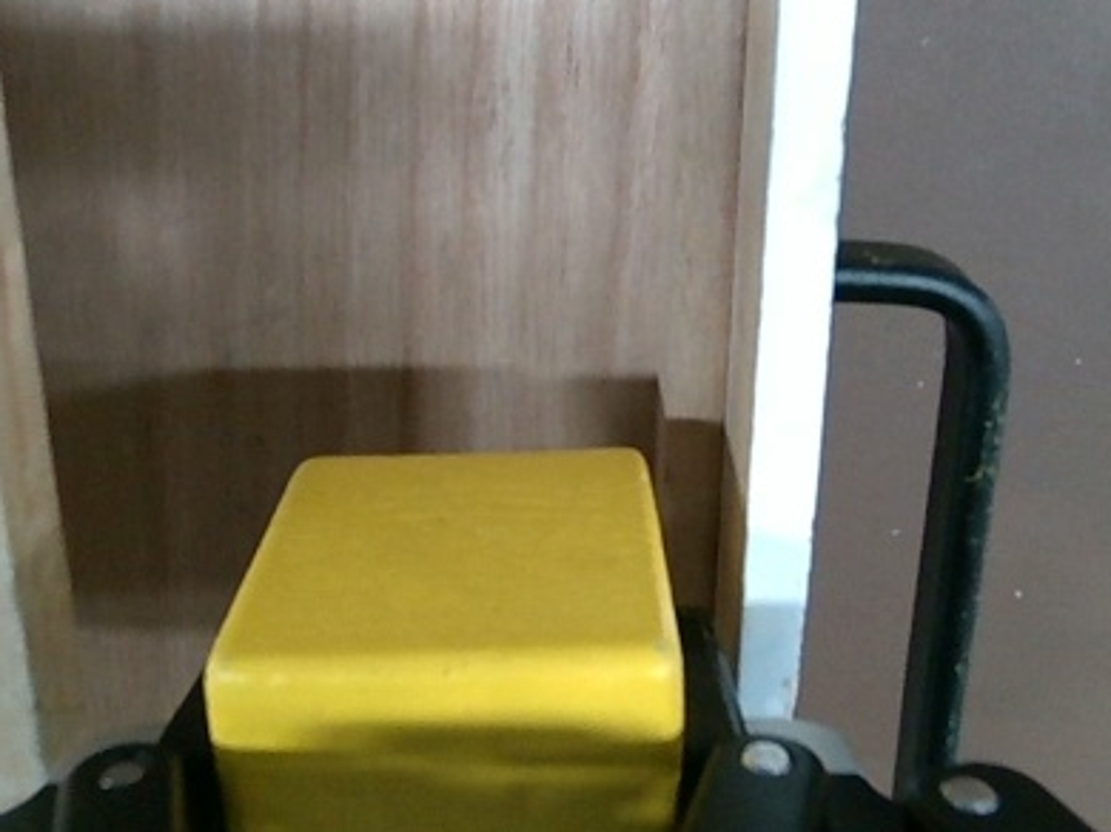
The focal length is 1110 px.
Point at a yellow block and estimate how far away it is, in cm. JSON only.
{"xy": [448, 699], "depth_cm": 11.6}
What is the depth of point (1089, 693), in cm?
35.8
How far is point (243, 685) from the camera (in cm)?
11.6
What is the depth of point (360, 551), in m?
0.136
